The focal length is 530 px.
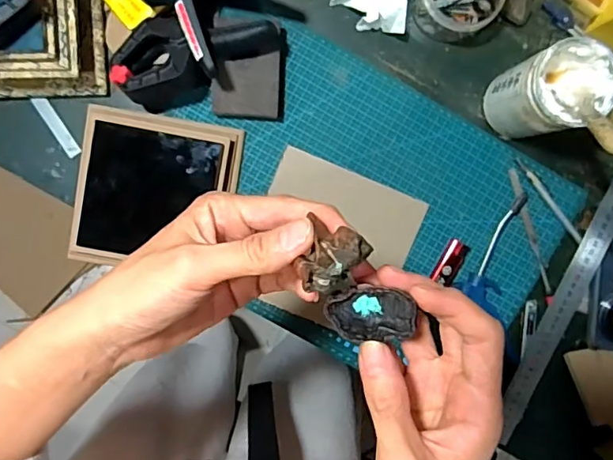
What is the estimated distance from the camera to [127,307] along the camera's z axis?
24.5 centimetres

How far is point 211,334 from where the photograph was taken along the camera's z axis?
1.084 m

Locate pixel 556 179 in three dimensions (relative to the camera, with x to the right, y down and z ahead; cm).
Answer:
(27.7, -5.6, 57.9)

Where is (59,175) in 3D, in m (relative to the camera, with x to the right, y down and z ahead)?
(-0.269, -0.060, 0.577)

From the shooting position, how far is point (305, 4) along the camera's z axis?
56.4 cm

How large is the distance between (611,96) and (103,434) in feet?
2.112

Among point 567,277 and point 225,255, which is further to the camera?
point 567,277

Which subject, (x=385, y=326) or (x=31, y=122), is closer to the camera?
(x=385, y=326)

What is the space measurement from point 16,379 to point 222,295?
10.9 cm

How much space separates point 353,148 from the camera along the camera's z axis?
579mm

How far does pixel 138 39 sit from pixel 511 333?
1.683 ft

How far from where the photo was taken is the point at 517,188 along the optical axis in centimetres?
57.4

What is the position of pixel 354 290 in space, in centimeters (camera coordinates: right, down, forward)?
(2.3, 2.9, 25.3)

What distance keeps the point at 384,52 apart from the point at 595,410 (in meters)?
0.456

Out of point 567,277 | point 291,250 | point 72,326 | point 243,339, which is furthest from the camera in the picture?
point 243,339

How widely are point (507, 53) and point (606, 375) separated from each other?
36.9cm

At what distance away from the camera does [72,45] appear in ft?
1.685

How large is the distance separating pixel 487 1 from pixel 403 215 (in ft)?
0.762

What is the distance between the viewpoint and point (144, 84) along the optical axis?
512mm

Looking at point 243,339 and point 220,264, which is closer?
point 220,264

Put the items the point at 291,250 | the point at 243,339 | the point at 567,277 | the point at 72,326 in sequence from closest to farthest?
the point at 291,250 < the point at 72,326 < the point at 567,277 < the point at 243,339

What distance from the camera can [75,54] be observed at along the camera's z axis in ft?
1.694

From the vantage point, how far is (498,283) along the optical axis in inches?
23.28
